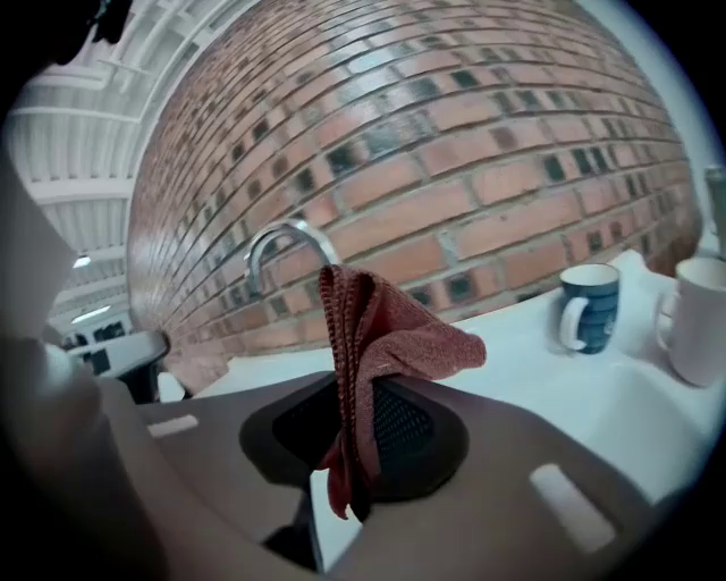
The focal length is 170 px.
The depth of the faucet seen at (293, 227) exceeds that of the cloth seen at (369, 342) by 9.1 cm.
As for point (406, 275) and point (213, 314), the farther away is point (213, 314).
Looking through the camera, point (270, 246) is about 30.4 cm away.
